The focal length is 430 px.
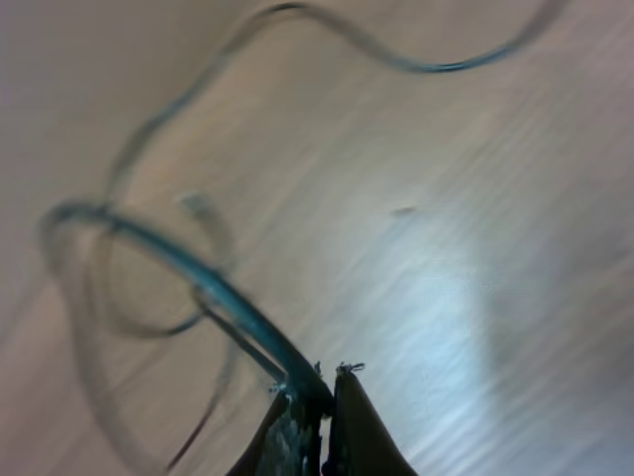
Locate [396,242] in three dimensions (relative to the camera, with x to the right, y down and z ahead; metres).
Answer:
(0.061, 0.003, 0.322)

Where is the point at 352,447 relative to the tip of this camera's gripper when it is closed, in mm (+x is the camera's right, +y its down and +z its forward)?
(2, -3, -31)

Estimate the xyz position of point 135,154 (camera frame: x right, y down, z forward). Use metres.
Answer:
(-0.183, -0.085, 0.439)

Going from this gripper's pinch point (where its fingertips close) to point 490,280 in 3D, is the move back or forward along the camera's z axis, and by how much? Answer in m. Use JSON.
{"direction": "forward", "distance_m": 0.198}

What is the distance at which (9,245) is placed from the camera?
1.368 feet

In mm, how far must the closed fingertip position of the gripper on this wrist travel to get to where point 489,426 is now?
235

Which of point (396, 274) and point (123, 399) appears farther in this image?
point (123, 399)

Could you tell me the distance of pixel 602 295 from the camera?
26.5cm

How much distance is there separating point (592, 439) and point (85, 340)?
0.437 m

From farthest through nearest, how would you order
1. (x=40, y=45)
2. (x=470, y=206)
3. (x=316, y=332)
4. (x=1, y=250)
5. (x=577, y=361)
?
1. (x=1, y=250)
2. (x=40, y=45)
3. (x=316, y=332)
4. (x=470, y=206)
5. (x=577, y=361)

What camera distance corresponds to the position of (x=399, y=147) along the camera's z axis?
331 millimetres

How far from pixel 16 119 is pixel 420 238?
36.7 centimetres

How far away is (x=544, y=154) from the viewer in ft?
0.950

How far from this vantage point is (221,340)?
371mm

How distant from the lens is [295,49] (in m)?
0.381

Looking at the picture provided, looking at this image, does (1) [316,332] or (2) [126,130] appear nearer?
(1) [316,332]

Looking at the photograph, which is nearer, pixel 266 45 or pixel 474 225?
pixel 474 225

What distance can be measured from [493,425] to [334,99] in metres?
0.273

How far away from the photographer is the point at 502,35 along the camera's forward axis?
311 mm

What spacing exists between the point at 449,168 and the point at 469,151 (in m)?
0.019

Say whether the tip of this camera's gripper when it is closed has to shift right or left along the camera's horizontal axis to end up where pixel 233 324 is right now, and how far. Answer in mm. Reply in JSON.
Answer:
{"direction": "left", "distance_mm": 74}

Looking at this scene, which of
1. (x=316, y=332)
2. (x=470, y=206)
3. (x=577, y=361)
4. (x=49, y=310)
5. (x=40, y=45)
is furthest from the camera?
(x=49, y=310)

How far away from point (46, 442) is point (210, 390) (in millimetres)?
202

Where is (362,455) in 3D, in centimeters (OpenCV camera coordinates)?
(0.7, 3.1, 6.0)

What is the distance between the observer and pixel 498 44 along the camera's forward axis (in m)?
0.312

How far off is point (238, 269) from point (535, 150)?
251 millimetres

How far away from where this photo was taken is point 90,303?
43.6 cm
